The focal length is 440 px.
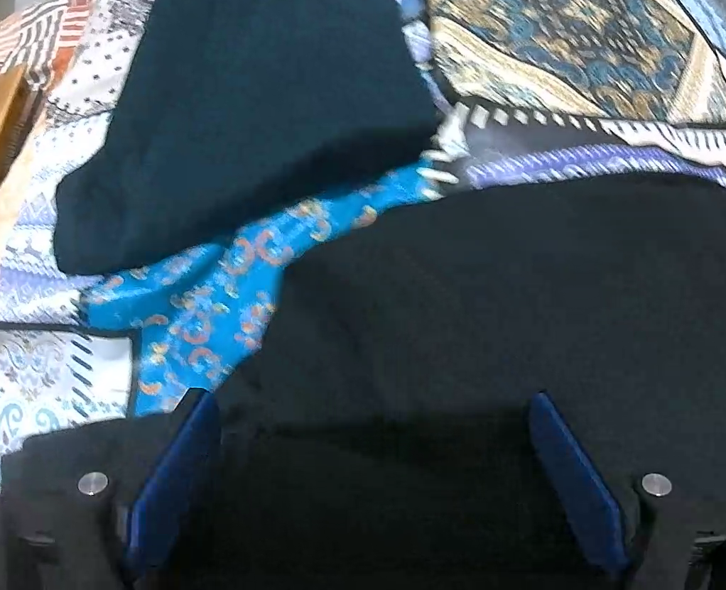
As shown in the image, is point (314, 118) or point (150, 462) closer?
point (150, 462)

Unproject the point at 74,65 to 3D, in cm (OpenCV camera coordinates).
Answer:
(-28.5, -22.1, 31.3)

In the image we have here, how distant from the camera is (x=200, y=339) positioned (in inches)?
9.06

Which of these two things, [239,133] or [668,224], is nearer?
[668,224]

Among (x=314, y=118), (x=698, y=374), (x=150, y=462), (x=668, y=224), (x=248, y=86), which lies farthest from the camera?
(x=248, y=86)

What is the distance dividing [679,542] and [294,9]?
0.339 m

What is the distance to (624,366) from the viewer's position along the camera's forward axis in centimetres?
11.2

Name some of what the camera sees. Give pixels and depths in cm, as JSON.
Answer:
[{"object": "patchwork bedspread", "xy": [572, 26], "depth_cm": 20.7}, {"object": "black pants", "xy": [551, 303], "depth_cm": 12.6}, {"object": "folded dark teal garment", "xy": [246, 103], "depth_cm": 23.2}]

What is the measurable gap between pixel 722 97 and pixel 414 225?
9.98 inches

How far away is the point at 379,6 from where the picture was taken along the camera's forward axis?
238 mm

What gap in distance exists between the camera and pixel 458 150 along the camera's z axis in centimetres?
16.9

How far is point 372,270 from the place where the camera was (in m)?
0.144

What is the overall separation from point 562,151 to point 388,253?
3.61 inches

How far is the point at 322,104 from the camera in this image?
209mm

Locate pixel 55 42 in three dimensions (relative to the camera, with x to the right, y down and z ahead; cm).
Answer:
(-50.0, -39.8, 48.1)

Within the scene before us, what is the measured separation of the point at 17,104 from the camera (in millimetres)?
385

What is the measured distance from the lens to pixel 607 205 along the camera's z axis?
0.138m

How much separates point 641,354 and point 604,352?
13 mm
